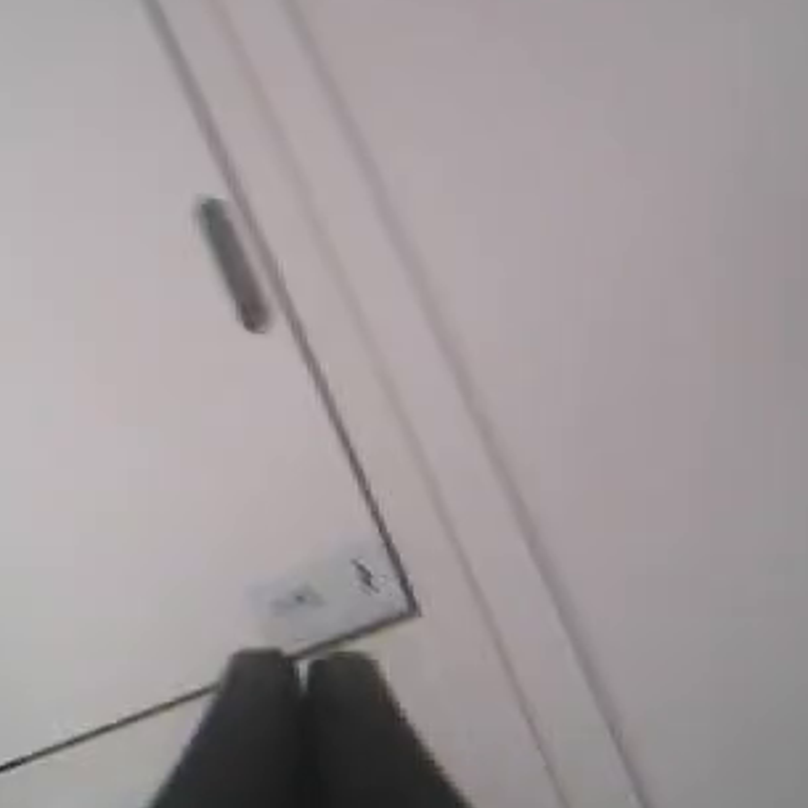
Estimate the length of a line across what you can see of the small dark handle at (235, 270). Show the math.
Actual size ≈ 15.4 cm
Edges: (205, 196), (262, 333)
Size in pixels = √((262 − 205)² + (333 − 196)²) = 148 px
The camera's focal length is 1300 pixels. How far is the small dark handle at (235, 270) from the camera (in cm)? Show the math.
Depth = focal length × actual size / size in pixels = 1300 × 15.4 / 148 = 135.3 cm
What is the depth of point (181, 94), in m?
1.357
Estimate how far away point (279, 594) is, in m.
1.274
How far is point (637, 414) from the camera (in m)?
1.207
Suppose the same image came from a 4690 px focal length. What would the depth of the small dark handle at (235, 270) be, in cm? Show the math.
Depth = focal length × actual size / size in pixels = 4690 × 15.4 / 148 = 488.0 cm
